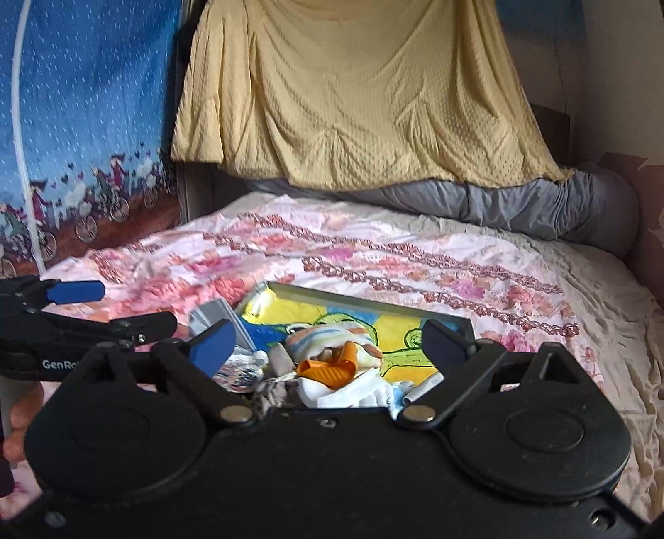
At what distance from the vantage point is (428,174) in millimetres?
908

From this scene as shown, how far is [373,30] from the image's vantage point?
3.636ft

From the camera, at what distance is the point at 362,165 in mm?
956

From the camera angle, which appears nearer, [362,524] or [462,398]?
[362,524]

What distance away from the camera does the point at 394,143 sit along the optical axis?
1011 mm

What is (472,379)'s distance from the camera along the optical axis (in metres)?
0.07

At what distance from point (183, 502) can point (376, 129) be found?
1.19 m

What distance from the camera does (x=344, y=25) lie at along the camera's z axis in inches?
43.82

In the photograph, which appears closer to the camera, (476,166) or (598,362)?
(598,362)

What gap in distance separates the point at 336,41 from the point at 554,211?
1.14 m

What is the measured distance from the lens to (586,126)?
102.5 centimetres

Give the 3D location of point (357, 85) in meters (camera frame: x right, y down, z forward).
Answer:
(0.077, -0.765, 1.129)

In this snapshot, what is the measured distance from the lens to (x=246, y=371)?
277 mm

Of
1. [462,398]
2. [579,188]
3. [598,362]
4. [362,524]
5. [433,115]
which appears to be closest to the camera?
[362,524]

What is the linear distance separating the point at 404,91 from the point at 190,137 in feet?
2.81

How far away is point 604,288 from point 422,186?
2.068 feet

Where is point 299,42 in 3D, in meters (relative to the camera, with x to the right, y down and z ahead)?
(-0.179, -1.027, 1.124)

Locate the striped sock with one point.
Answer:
(332, 338)
